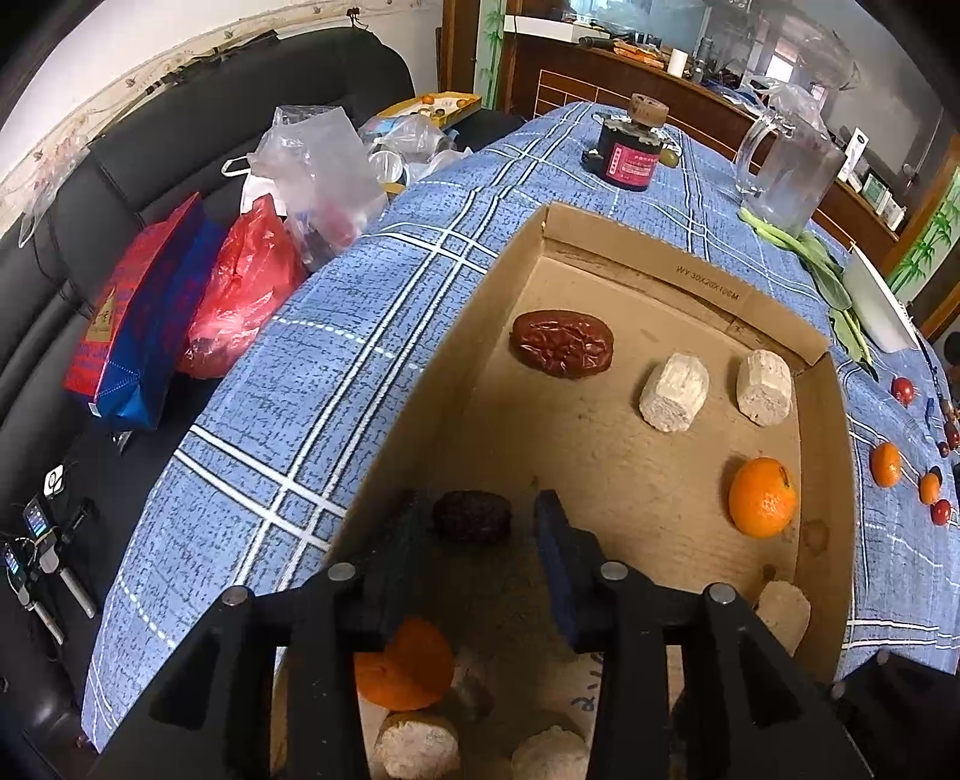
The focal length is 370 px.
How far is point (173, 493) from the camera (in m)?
0.115
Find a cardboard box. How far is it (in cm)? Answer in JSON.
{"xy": [481, 420], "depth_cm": 15.0}
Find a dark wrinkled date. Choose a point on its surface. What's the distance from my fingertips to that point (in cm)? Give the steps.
Where the fingertips would meet: at (477, 499), depth ~ 13.1 cm
Dark wrinkled date: at (571, 345), depth ~ 14.5 cm
Ahead = object depth - fingertip depth = 14.5 - 13.1 = 1.4 cm
Right of the fingertips ~ 3.8 cm
Down from the fingertips ~ -5.8 cm
Distance = sqrt(ahead**2 + right**2 + down**2) = sqrt(1.4**2 + 3.8**2 + (-5.8)**2) = 7.1 cm
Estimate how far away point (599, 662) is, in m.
0.105
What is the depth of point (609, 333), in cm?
14.6
